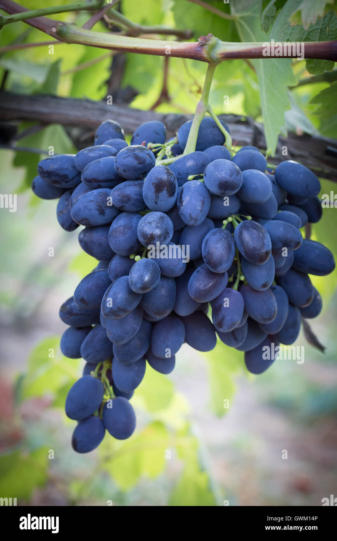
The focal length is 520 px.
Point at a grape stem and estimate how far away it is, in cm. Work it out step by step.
Location: (238, 270)
Opposite edges: (236, 290), (237, 248)
Apparent size = √((237 - 236)² + (290 - 248)²) = 42 px
Actual size ≈ 2.5 cm
Depth = focal length × actual size / apparent size = 520 × 2.5 / 42 = 31.0 cm
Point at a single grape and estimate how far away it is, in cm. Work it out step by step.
Location: (203, 134)
Opposite edges: (177, 136), (229, 131)
Apparent size = √((229 - 177)² + (136 - 131)²) = 52 px
Actual size ≈ 3.1 cm
Depth = focal length × actual size / apparent size = 520 × 3.1 / 52 = 31.0 cm
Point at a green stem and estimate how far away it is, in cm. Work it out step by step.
Location: (200, 109)
Opposite edges: (188, 153), (213, 64)
Apparent size = √((213 - 188)² + (153 - 64)²) = 92 px
Actual size ≈ 5.4 cm
Depth = focal length × actual size / apparent size = 520 × 5.4 / 92 = 30.5 cm
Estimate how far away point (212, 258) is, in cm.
27.3
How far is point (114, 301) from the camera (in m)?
0.273
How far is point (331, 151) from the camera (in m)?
0.414
